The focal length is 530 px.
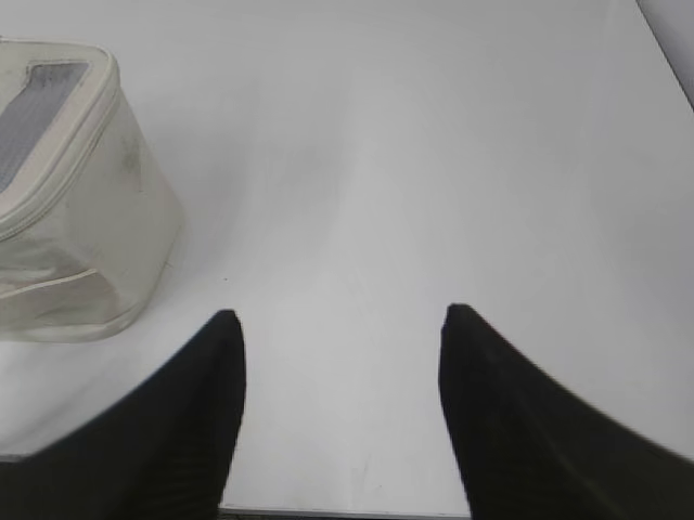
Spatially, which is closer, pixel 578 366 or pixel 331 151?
pixel 578 366

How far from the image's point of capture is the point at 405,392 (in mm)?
335

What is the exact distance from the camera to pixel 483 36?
55.0cm

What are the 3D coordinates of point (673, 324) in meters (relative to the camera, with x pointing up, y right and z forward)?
(-0.056, 0.217, 0.358)

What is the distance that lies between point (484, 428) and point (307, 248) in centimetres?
31.5

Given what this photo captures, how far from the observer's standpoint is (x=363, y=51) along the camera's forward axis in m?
0.54

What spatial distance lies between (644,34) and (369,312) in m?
0.42

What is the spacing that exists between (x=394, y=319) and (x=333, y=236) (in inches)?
3.25

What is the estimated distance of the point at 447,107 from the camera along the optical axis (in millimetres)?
489

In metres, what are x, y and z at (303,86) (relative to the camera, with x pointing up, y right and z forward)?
(0.148, -0.044, 0.511)

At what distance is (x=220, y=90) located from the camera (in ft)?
1.67

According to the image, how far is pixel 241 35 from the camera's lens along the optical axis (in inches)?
22.06

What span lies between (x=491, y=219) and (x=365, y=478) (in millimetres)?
212

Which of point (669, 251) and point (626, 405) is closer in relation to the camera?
point (626, 405)

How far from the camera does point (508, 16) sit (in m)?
0.57

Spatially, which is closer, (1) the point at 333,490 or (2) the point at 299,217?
(1) the point at 333,490

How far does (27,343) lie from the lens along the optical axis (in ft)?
1.18
